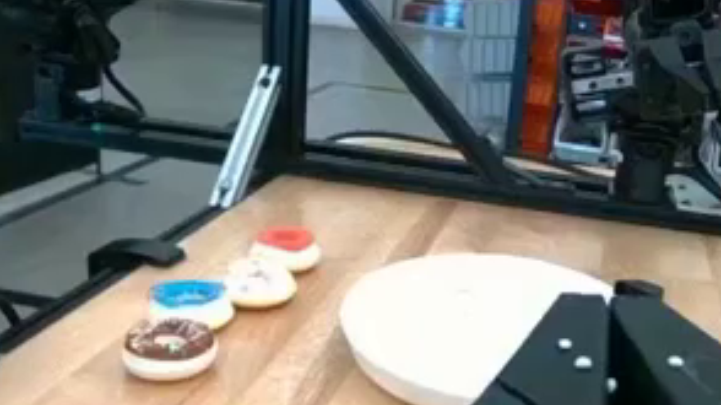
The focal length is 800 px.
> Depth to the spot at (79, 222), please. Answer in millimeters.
2932
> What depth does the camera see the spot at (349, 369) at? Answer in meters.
0.472
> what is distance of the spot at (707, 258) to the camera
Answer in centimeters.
64.8
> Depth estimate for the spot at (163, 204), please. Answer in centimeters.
311.3
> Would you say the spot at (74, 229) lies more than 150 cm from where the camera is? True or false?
true
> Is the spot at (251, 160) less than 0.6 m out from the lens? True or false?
false
